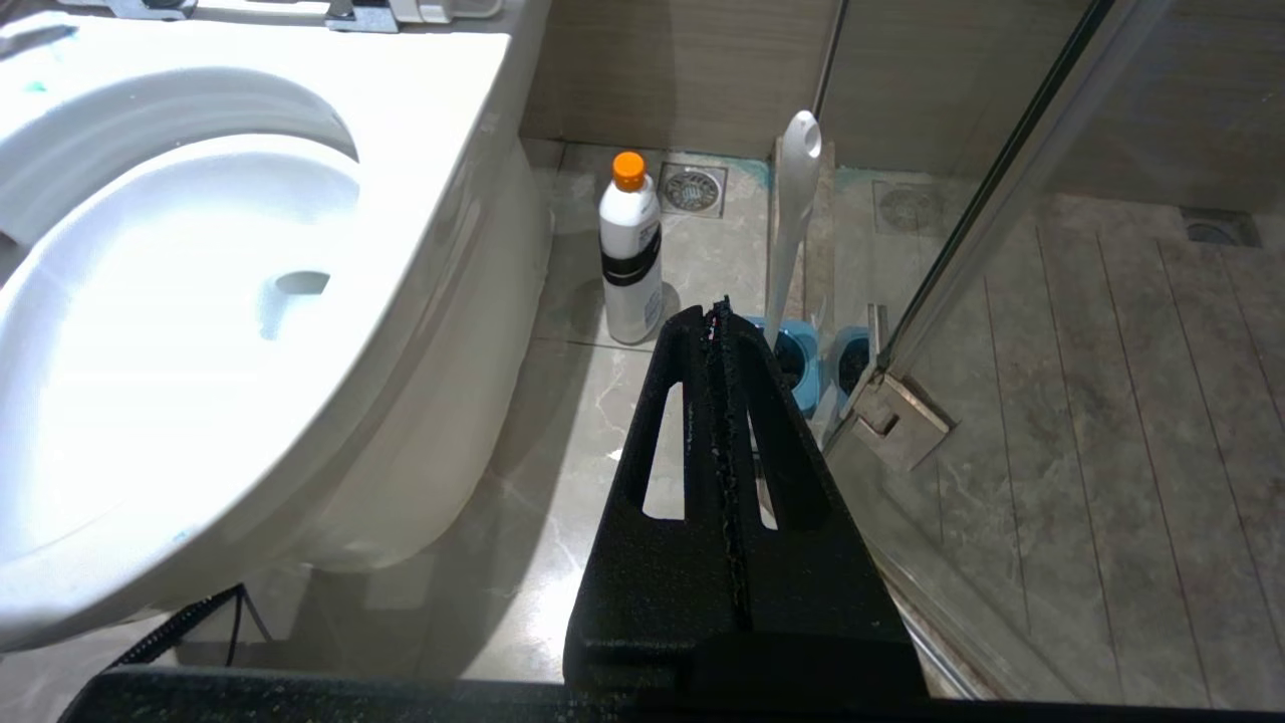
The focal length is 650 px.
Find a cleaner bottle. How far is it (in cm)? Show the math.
Position in the image: (629, 256)
Edges: (599, 249), (660, 246)
Span in the image = √((660 − 599)² + (249 − 246)²) = 61 px
True span ≈ 6.9 cm
Depth = focal length × true span ÷ span in the image = 650 × 6.9 ÷ 61 = 73.5 cm
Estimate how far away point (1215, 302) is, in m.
0.25
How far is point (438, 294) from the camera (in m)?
0.44
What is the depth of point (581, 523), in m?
0.72
